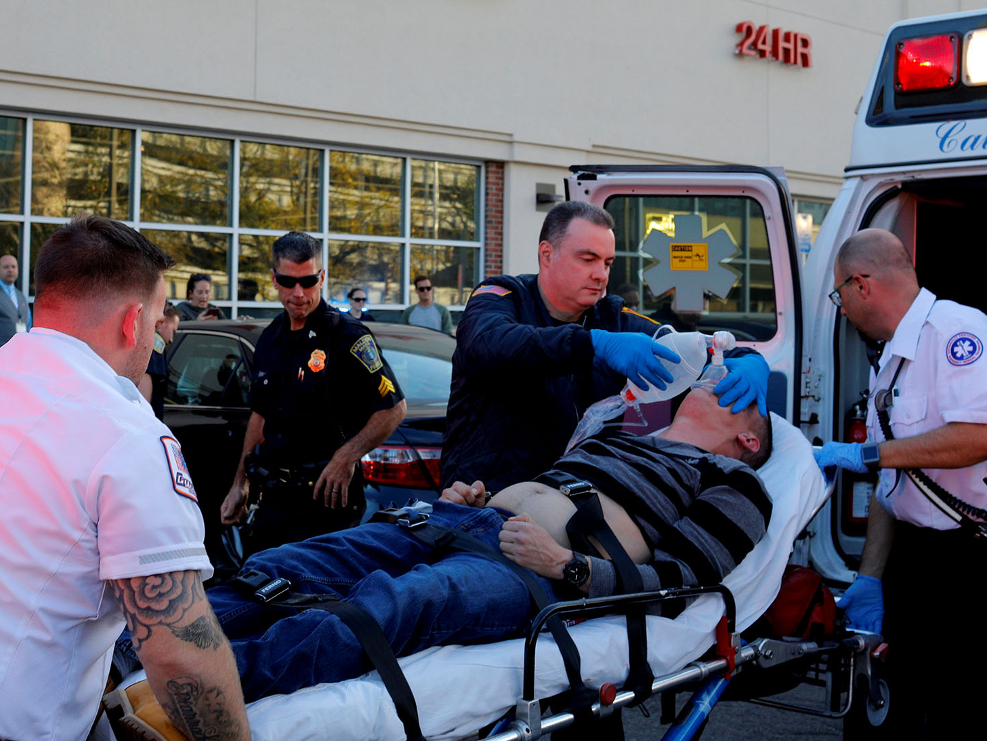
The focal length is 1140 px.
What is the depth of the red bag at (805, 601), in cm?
339.3
